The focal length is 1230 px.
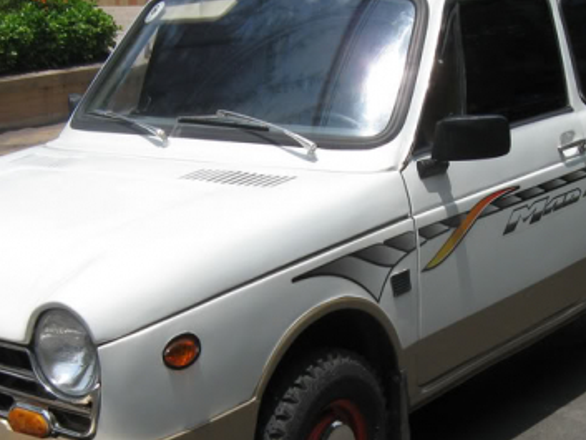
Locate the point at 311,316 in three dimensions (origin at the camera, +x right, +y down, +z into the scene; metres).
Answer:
(0.06, 0.29, 3.75)

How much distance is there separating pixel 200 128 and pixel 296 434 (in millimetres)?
1347

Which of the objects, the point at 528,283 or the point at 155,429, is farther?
the point at 528,283

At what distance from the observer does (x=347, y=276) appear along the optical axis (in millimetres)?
3915

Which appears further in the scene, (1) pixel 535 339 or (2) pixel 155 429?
(1) pixel 535 339

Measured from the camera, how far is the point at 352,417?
13.1 feet

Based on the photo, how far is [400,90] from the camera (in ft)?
14.2

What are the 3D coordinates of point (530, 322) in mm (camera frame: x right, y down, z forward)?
(965, 418, 4964)

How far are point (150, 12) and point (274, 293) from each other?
1.96m

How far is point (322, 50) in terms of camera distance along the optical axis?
4515mm

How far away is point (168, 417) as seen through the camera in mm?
3338

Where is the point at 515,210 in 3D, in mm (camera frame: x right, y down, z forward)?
(853, -38, 4711)

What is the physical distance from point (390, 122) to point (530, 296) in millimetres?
1086

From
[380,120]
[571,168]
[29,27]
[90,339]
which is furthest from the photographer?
[29,27]

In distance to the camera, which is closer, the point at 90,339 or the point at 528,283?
the point at 90,339

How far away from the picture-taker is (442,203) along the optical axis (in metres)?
4.32

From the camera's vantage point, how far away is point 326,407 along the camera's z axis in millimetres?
3852

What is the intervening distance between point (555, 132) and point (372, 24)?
0.96 meters

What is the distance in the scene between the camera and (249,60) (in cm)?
463

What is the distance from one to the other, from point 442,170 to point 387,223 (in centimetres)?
38

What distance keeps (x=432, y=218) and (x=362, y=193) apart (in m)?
0.36

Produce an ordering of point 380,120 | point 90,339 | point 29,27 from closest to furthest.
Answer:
point 90,339, point 380,120, point 29,27

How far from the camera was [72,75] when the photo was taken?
38.4 feet
